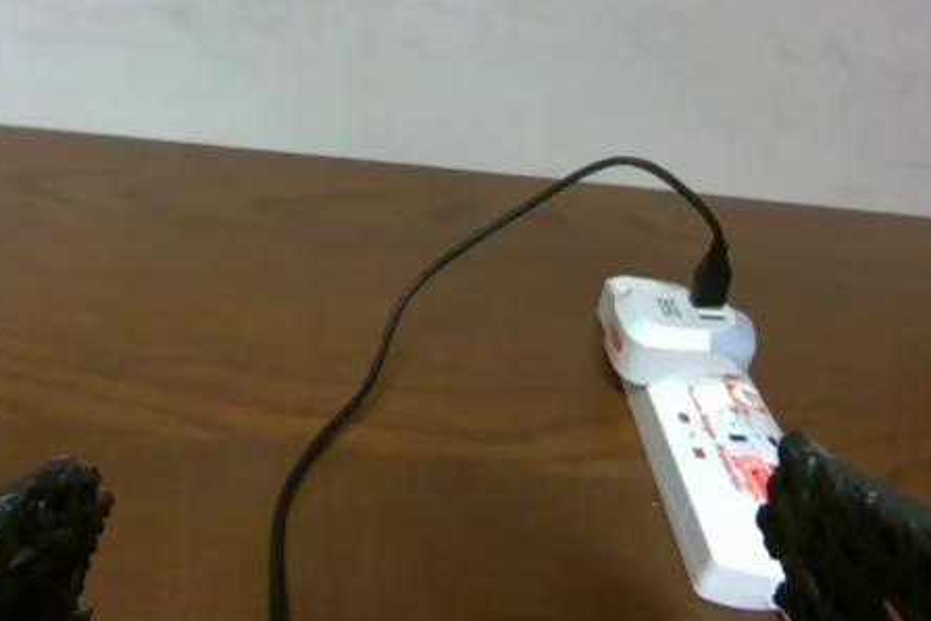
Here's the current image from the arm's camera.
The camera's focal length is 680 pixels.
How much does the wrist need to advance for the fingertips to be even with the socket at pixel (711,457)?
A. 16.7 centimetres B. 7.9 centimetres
A.

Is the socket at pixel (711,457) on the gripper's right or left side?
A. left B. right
B.

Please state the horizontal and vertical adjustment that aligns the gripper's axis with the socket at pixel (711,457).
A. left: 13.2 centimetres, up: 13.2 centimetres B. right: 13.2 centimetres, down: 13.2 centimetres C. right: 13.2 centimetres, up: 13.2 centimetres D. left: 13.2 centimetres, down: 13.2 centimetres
B.

